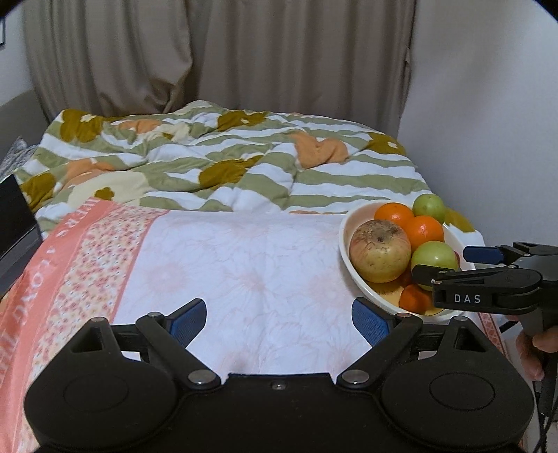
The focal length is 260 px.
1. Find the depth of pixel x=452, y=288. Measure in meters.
0.153 meters
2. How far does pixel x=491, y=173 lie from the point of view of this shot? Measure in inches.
25.0 inches
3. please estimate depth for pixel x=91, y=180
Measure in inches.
25.7 inches
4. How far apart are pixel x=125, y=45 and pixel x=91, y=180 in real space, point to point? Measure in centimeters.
81.1 centimeters
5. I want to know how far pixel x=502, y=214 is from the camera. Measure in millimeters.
605 millimeters
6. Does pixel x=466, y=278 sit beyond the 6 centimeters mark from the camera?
Yes
